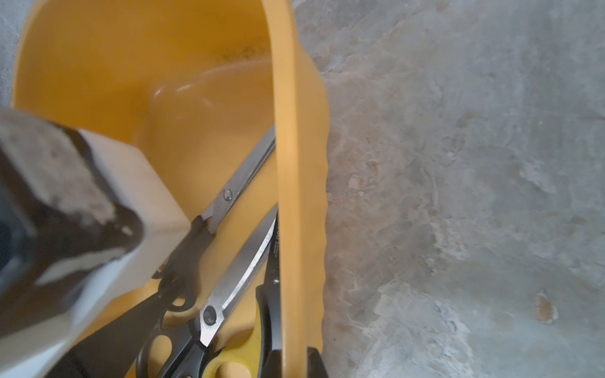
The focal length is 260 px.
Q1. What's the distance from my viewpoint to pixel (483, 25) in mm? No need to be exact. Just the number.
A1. 125

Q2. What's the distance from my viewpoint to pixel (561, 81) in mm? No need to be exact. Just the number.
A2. 114

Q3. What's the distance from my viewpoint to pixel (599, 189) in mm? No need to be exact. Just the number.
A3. 108

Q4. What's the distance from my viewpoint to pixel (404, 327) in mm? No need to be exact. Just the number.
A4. 130

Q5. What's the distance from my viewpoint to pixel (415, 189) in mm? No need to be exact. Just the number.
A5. 132

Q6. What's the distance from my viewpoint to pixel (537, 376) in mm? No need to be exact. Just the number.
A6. 110

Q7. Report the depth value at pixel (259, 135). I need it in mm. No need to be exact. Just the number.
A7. 152

